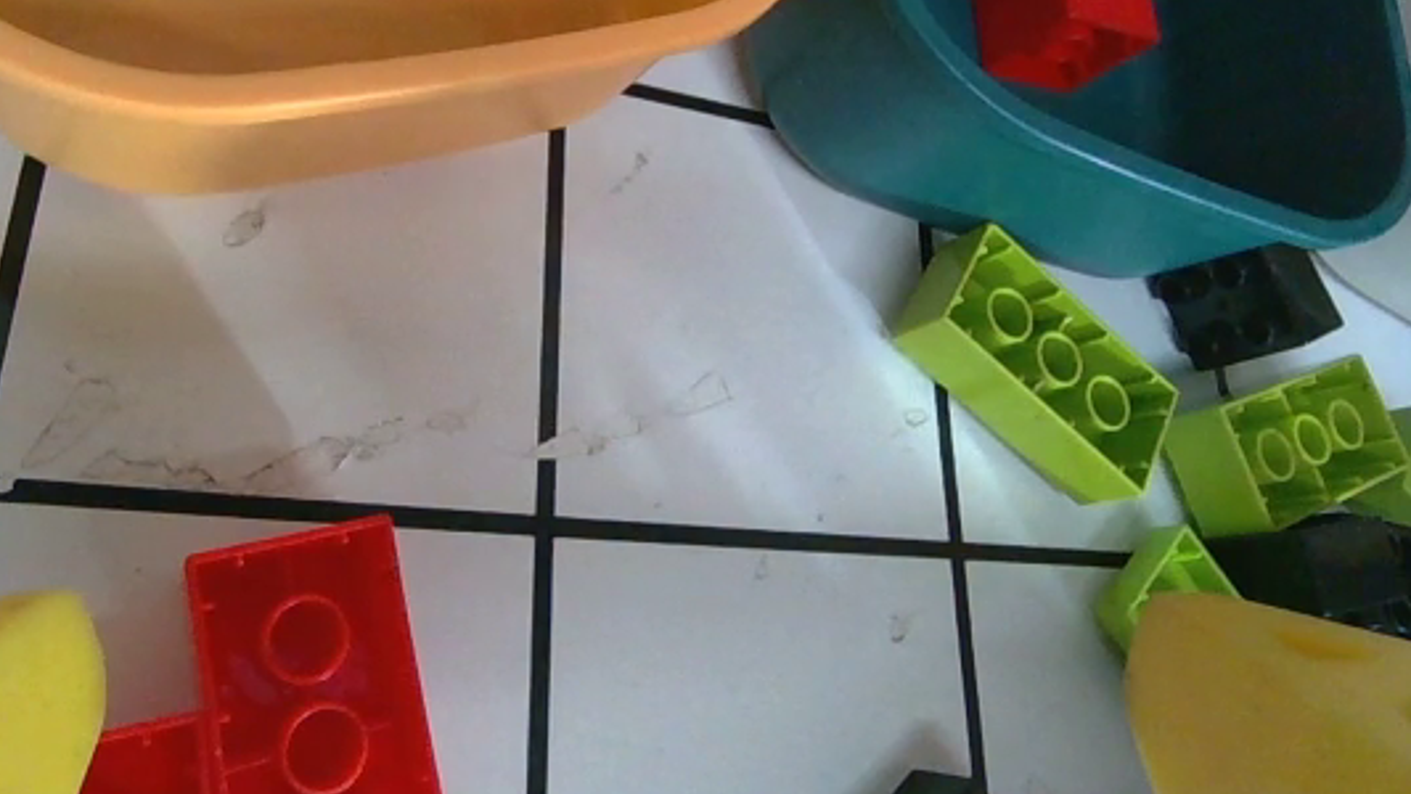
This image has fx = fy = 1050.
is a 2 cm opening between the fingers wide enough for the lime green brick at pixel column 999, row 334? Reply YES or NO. NO
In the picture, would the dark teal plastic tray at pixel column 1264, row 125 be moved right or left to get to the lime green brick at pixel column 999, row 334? Left
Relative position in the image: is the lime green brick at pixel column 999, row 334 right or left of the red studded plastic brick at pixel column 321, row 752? Right
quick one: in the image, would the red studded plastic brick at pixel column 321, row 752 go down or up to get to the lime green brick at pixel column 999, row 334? Up
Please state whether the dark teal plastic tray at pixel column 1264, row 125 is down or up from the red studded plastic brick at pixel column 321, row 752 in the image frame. Up
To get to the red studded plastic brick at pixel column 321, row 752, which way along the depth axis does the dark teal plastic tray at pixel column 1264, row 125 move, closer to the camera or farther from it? Closer
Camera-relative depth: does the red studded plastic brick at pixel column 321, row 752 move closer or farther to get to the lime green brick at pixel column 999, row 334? Farther
